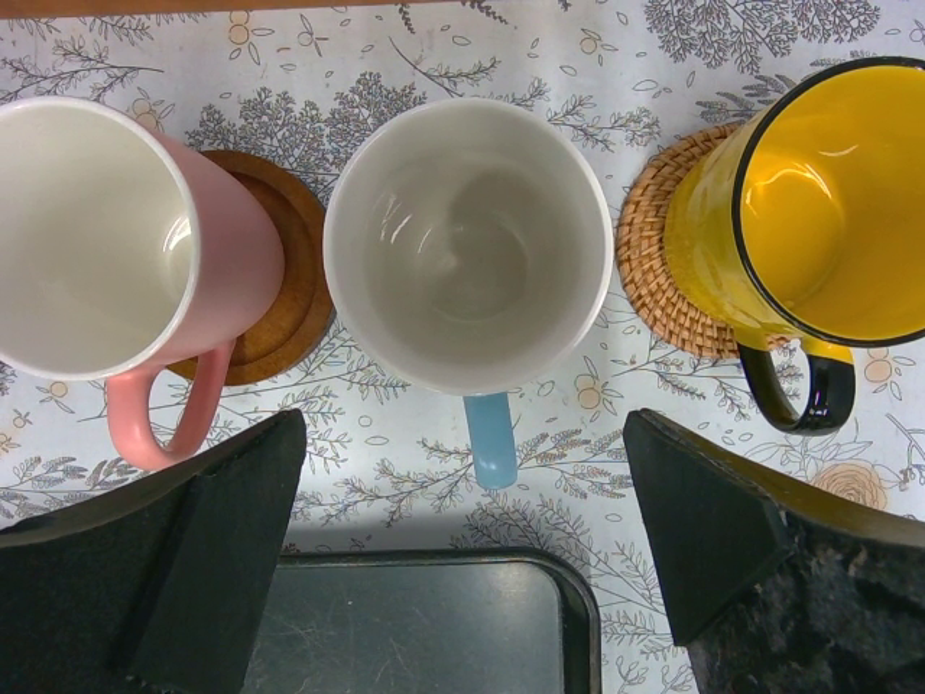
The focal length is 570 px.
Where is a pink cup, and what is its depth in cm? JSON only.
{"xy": [87, 232], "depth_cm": 20.5}
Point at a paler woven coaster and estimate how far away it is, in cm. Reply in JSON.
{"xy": [656, 262], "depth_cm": 26.0}
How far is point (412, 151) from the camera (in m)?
0.174
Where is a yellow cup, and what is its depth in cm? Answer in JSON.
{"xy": [825, 203], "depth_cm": 24.6}
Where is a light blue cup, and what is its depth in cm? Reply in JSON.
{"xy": [470, 246], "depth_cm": 25.9}
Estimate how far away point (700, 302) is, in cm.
24.3
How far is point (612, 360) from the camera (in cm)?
27.1
